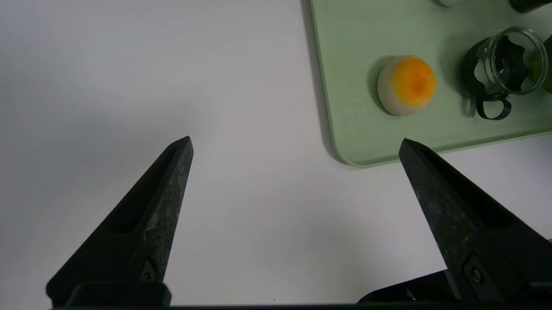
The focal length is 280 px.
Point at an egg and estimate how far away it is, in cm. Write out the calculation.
Position in the image: (407, 82)
Endpoints: (379, 97), (432, 71)
Size in the image = √((432 - 379)² + (97 - 71)²) = 59 px
True size ≈ 6.3 cm
Depth = focal length × true size / size in the image = 280 × 6.3 / 59 = 29.9 cm
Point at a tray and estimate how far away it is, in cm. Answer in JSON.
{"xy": [372, 30], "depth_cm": 31.9}
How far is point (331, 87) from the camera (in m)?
0.305
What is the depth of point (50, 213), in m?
0.247
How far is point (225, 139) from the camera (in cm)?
28.2
